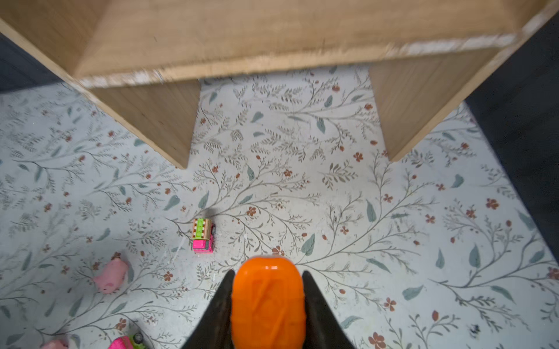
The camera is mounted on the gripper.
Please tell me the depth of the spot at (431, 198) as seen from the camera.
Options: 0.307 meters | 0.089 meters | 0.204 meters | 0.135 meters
0.307 meters
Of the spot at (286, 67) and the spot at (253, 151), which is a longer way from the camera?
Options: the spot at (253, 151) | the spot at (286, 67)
the spot at (253, 151)
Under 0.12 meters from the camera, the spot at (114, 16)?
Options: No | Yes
No
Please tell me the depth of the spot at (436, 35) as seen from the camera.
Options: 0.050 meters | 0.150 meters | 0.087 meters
0.150 meters
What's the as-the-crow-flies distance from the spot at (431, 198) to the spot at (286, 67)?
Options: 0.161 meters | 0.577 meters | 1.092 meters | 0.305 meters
0.305 meters
